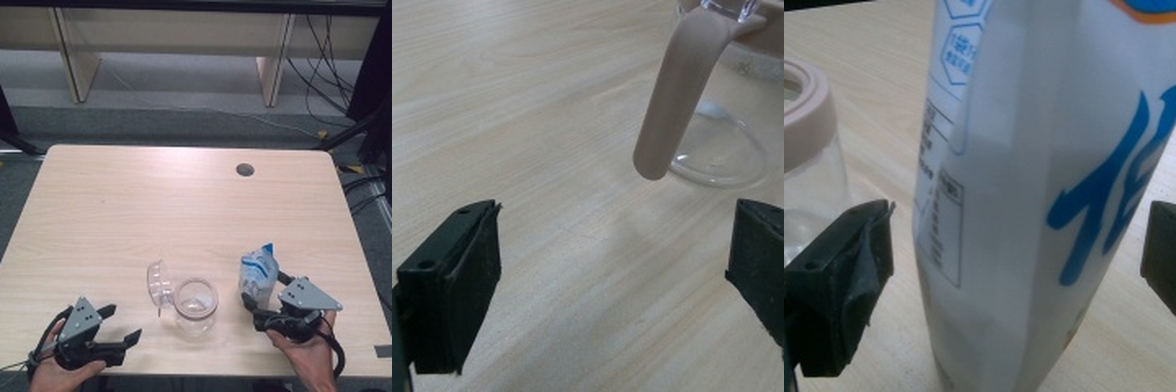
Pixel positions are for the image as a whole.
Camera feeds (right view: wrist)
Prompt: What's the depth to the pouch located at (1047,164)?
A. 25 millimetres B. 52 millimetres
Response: B

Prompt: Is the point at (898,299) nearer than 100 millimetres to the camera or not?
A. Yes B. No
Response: B

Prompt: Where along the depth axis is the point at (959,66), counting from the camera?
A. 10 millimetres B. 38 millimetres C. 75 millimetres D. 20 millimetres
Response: C

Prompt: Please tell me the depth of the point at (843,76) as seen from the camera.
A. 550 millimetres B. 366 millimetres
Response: B

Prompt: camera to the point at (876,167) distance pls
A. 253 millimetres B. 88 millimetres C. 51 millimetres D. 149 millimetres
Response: A

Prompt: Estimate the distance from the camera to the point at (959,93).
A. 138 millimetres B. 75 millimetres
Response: B

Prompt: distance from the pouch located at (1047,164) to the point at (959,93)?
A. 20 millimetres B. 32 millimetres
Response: B

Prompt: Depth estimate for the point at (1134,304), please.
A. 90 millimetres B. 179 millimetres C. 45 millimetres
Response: B

